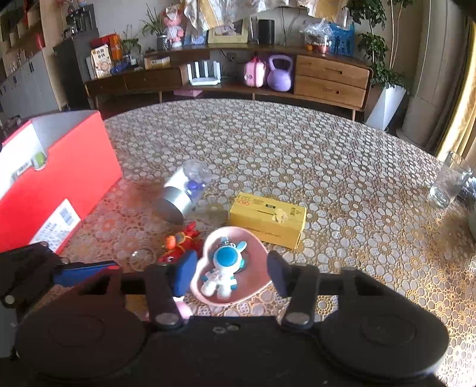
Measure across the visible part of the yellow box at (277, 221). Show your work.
True span ~ 7.0 cm
Edge pixels: (230, 209), (303, 229)
Span in pixels = sqrt((303 - 230)**2 + (229 - 209)**2) = 76 px
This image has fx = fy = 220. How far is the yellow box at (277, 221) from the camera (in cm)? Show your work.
Depth = focal length * true span / span in pixels = 220 * 7.0 / 76 = 20.3 cm
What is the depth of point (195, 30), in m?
1.38
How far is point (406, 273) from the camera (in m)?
0.18
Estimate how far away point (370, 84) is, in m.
1.12
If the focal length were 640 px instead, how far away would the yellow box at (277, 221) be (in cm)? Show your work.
Depth = focal length * true span / span in pixels = 640 * 7.0 / 76 = 58.9 cm
